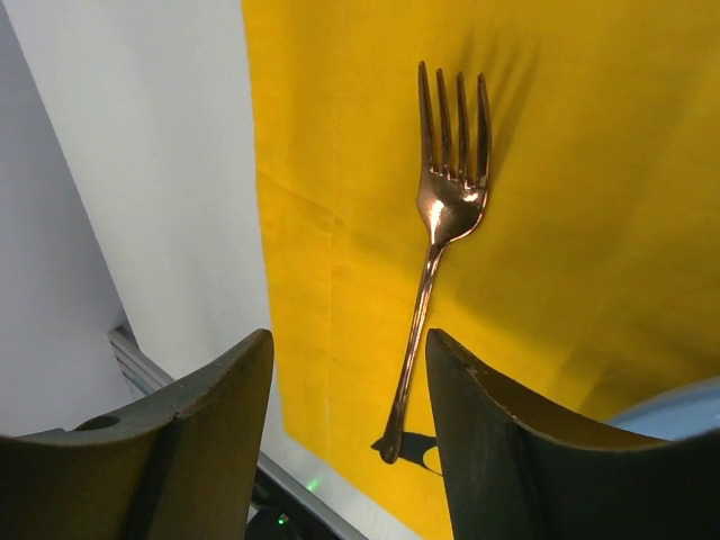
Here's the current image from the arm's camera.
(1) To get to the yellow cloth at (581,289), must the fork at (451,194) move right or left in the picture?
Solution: right
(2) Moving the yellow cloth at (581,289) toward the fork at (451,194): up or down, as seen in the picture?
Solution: up
